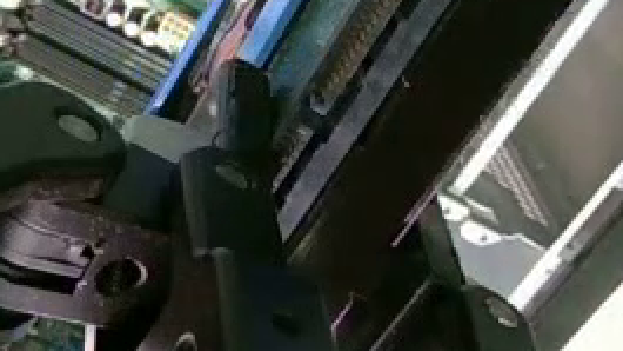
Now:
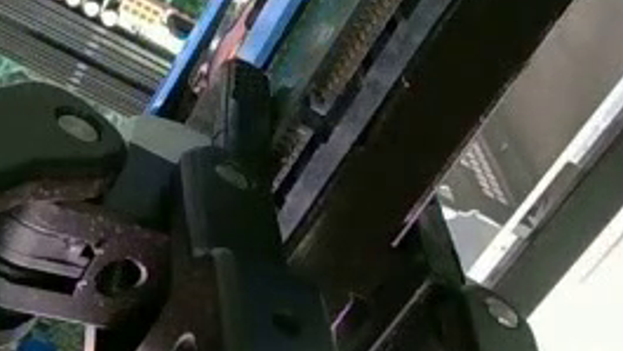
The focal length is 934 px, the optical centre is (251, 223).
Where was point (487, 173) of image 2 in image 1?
[526, 194]
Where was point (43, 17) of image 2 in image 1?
[83, 37]
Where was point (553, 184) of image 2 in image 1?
[599, 210]
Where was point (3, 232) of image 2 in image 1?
on the gripper
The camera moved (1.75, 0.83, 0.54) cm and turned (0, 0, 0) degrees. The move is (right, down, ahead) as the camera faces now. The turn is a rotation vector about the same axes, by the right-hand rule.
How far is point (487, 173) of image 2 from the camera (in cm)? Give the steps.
In image 1: (526, 194)
Lens distortion: small
With the camera's turn undone = (526, 194) rotated by (0, 0, 0) degrees = (526, 194)
Disparity in x = 526 − 487 = 39 px
Pixels from centre = 526 − 251 = 275 px
Depth = (focal length × move right − pixels from centre × move ahead) ÷ disparity = (934 × 1.75 − 275 × 0.54) ÷ 39 = (1634.5 − 148.5) ÷ 39 = 1486 ÷ 39 = 38.1 cm
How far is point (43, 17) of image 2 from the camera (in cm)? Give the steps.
In image 1: (83, 37)
Lens distortion: small
With the camera's turn undone = (83, 37) rotated by (0, 0, 0) degrees = (83, 37)
Disparity in x = 83 − 43 = 40 px
Pixels from centre = 83 − 251 = -168 px
Depth = (focal length × move right − pixels from centre × move ahead) ÷ disparity = (934 × 1.75 − (-168) × 0.54) ÷ 40 = (1634.5 − (-90.72)) ÷ 40 = 1725.22 ÷ 40 = 43.1 cm
